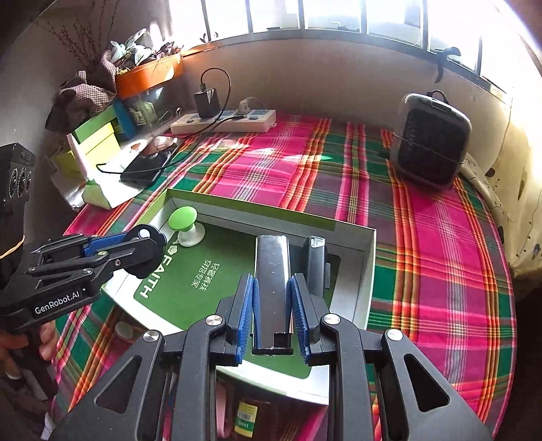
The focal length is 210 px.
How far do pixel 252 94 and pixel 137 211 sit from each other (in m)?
0.422

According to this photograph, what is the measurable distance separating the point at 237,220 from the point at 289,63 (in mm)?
419

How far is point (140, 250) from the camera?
5.58 inches

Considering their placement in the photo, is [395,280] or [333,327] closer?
[333,327]

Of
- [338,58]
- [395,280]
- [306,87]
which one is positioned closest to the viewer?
[395,280]

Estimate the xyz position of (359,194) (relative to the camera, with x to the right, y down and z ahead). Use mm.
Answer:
(117, -44, 253)

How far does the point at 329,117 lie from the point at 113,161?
47.3 centimetres

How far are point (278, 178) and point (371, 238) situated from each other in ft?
0.510

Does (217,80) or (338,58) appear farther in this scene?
(217,80)

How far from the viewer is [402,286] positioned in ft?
0.551

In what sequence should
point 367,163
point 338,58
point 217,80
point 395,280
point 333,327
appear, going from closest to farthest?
point 333,327
point 395,280
point 367,163
point 338,58
point 217,80

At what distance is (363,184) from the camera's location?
10.41 inches

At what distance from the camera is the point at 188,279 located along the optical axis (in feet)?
0.634

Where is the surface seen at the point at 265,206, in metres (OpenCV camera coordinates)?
(-0.004, -0.020, 0.201)

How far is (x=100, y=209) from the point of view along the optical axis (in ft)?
0.961

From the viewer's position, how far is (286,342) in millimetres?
101

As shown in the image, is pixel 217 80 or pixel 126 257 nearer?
pixel 126 257

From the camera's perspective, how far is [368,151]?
0.323 m

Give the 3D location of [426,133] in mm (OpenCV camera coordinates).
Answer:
(215, -128, 203)

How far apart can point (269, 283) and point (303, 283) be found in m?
0.024

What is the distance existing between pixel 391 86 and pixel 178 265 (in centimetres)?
51.2

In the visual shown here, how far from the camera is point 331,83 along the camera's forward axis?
379 millimetres

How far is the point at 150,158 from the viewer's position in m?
0.337
